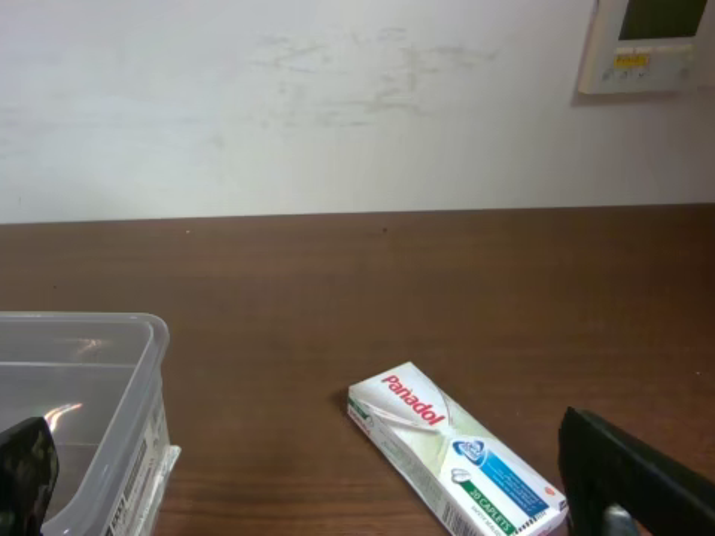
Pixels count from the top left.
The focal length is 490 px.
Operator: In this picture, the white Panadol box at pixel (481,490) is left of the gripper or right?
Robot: right
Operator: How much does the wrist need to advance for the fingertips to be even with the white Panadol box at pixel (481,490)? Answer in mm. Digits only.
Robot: 100
